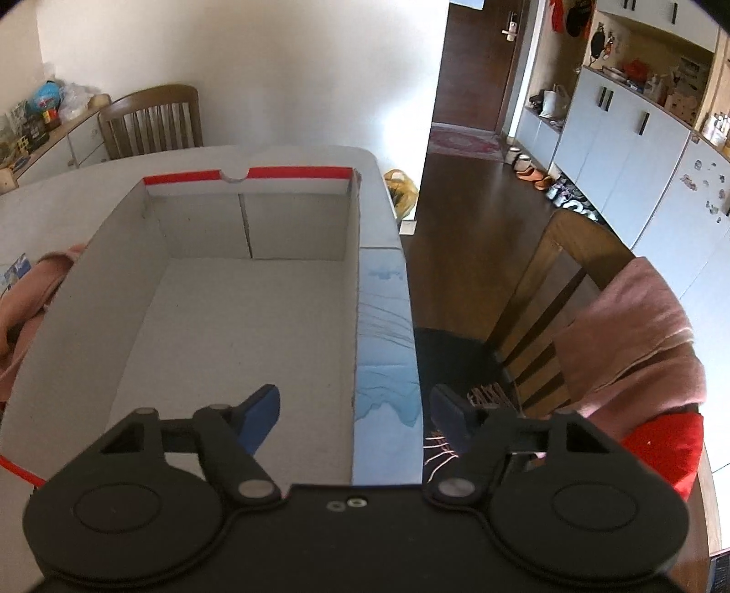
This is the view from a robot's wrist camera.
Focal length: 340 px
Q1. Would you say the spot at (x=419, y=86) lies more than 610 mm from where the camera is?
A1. Yes

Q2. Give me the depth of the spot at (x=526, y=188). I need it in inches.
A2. 82.1

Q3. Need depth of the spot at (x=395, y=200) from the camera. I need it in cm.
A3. 143.0

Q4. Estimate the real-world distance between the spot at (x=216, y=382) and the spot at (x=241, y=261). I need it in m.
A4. 0.140

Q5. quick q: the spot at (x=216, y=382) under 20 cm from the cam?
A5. No

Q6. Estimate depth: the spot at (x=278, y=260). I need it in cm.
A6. 34.2

